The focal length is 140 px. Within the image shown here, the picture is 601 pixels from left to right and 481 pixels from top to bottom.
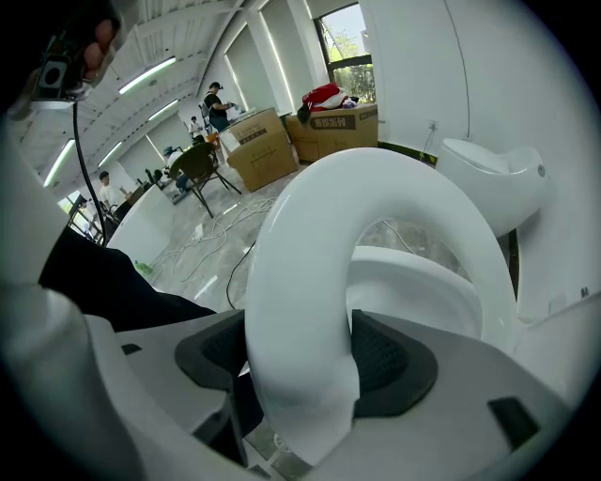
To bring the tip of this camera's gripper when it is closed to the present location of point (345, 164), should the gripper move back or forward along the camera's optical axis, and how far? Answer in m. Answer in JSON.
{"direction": "back", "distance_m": 0.025}

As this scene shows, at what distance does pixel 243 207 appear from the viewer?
4.273 feet

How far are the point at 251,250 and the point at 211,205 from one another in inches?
42.58

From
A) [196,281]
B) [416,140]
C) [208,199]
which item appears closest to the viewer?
[196,281]

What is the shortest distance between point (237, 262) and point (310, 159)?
126.7 centimetres

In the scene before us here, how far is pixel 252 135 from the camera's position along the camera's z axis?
1.041m

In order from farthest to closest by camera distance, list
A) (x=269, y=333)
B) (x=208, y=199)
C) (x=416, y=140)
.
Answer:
(x=208, y=199) > (x=416, y=140) > (x=269, y=333)

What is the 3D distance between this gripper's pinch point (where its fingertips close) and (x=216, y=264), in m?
1.064

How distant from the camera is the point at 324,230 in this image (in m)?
0.075

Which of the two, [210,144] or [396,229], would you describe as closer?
[396,229]

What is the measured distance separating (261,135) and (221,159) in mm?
2823

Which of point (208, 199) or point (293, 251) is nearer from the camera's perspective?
point (293, 251)

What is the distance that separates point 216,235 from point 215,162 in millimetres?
857

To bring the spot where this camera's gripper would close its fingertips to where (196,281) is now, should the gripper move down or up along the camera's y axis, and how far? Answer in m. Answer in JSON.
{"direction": "down", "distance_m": 0.239}

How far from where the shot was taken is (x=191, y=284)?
3.000ft

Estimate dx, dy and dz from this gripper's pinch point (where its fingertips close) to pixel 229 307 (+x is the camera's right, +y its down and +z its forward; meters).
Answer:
(-0.416, 0.329, 0.637)

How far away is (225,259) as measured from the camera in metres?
0.964

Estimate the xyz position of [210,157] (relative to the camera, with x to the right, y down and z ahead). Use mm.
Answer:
(-920, -871, 1172)

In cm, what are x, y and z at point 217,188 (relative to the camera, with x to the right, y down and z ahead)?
(-121.7, -79.2, 181.2)

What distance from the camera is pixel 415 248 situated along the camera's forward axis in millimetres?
662

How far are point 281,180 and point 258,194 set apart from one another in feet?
0.928

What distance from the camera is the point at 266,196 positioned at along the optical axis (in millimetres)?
1303

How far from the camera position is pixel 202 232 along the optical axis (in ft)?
4.121

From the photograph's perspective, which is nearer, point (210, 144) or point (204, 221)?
point (210, 144)

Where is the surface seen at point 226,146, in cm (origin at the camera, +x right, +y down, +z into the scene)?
(-64.9, -84.4, 101.2)

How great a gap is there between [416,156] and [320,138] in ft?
3.521

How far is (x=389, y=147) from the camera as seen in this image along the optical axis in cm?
132.5
